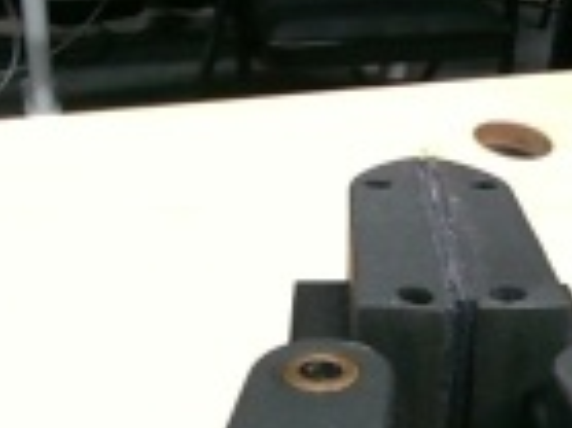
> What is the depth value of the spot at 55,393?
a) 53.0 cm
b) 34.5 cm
b)
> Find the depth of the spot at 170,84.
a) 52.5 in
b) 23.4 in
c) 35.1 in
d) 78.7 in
d)
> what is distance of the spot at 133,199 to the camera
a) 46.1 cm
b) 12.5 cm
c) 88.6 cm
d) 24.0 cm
a)
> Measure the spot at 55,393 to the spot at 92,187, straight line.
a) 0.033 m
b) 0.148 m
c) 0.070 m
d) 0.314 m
b)
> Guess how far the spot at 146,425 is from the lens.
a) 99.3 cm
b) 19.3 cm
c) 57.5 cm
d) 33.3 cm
d)
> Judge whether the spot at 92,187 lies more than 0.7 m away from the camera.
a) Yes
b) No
b)
